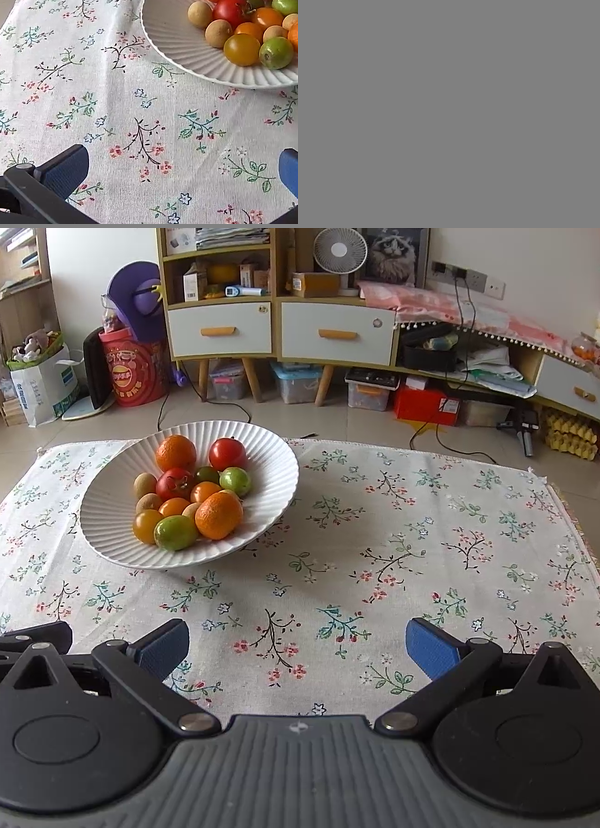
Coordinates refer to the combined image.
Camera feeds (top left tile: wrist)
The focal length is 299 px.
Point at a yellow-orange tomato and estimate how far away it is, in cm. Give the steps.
Position in the image: (242, 49)
Edge pixels: (223, 50), (259, 50)
Span in the image = 259 - 223 = 36 px
Actual span ≈ 3.0 cm
Distance from the camera = focal length × actual span / span in the image = 299 × 3.0 / 36 = 24.9 cm
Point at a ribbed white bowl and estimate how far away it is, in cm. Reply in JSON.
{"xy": [169, 35], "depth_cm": 27.3}
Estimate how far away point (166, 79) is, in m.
0.277
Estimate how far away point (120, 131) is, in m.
0.247
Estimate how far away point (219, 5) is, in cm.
28.7
